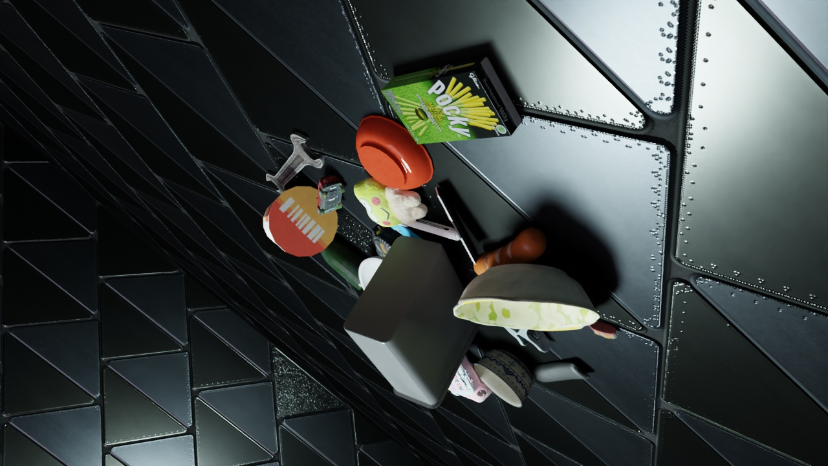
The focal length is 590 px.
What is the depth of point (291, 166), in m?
1.046
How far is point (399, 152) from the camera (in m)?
0.781
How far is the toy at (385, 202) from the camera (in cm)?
88.4
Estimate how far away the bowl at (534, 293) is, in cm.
78.6
